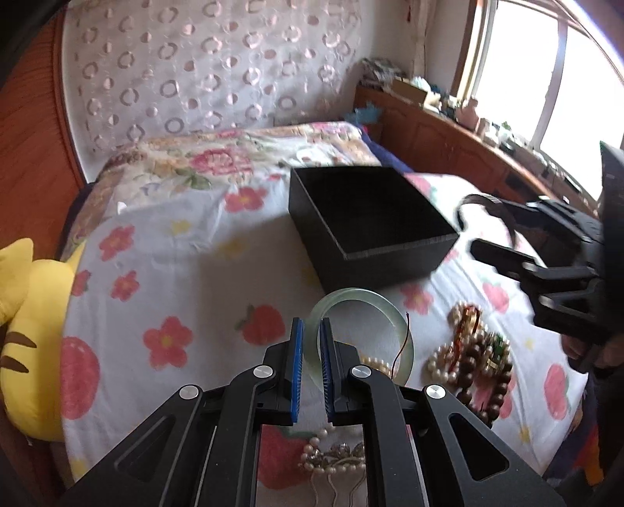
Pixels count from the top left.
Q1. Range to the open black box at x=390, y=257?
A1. In this image, the depth of the open black box at x=390, y=257 is roughly 170 mm.

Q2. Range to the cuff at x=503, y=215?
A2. In this image, the depth of the cuff at x=503, y=215 is roughly 152 mm.

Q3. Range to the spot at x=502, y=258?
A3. In this image, the depth of the spot at x=502, y=258 is roughly 119 mm.

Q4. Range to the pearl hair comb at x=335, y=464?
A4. In this image, the depth of the pearl hair comb at x=335, y=464 is roughly 107 mm.

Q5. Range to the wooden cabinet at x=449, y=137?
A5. In this image, the depth of the wooden cabinet at x=449, y=137 is roughly 1171 mm.

